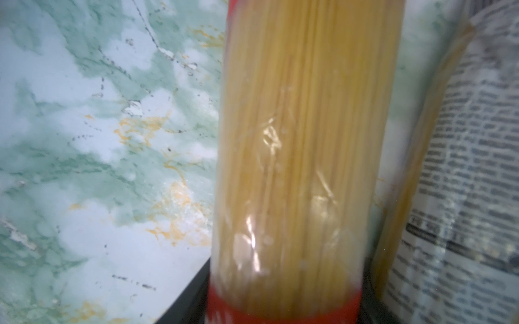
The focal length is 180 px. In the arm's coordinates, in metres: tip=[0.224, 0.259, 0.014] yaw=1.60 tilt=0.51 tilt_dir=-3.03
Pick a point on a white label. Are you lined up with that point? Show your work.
White label: pixel (453, 281)
Where the gripper would land: (270, 256)
Gap right in the image ≈ 0.070 m
Gap up in the image ≈ 0.006 m, ignoring height (the point only appears below the landing spot because of the viewpoint)
Image right, in the arm's axes = (cos(yaw), sin(yaw)) = (cos(1.60), sin(1.60)) = (-0.029, 1.000)
Image up, in the arm's axes = (-sin(yaw), cos(yaw)) = (-1.000, -0.029)
Move = gap right * image right + gap up * image up = 0.070 * (-0.029, 1.000) + 0.006 * (-1.000, -0.029) = (-0.008, 0.070) m
Target = tip + move = (0.224, 0.259) + (-0.008, 0.070) = (0.216, 0.329) m
Length of the move = sqrt((-0.008)^2 + 0.070^2) = 0.070 m
Lined up (within 0.02 m)? 0.070 >= 0.02, so no
